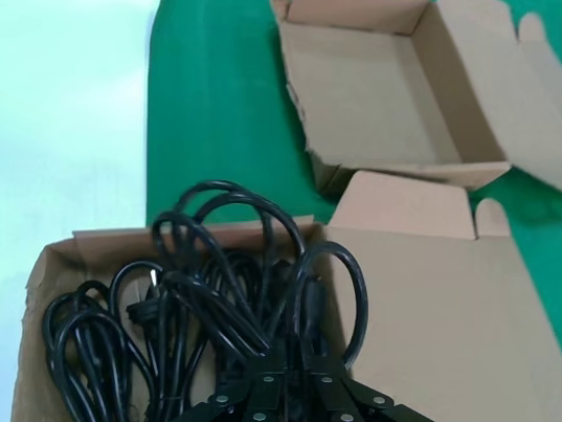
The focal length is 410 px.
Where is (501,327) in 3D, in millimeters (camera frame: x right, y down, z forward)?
(192, 101, 363)

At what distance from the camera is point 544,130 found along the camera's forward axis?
19.33 inches

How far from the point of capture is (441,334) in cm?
32.9

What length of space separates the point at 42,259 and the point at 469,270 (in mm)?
351

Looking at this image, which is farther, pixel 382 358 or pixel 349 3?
pixel 349 3

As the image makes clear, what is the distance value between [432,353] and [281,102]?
0.28 m

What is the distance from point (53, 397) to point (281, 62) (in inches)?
15.20

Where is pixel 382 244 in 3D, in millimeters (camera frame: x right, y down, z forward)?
(84, 28, 344)

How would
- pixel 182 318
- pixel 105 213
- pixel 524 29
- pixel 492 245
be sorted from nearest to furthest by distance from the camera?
pixel 182 318
pixel 105 213
pixel 492 245
pixel 524 29

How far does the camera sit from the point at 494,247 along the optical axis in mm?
409

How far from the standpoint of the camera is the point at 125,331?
284 millimetres

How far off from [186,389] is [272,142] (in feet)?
0.78

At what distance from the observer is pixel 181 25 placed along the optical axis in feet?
1.48

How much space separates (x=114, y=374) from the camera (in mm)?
257

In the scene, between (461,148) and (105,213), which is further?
(461,148)

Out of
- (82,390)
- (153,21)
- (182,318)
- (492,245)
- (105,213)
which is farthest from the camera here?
(153,21)

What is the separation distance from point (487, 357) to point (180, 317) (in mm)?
248

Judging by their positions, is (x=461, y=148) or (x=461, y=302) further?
(x=461, y=148)

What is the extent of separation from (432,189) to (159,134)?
0.26 meters

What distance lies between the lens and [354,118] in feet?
1.48

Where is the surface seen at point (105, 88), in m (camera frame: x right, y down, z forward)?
(-0.177, -0.123, 0.401)

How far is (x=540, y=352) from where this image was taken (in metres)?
0.37

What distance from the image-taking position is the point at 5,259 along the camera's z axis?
1.015ft
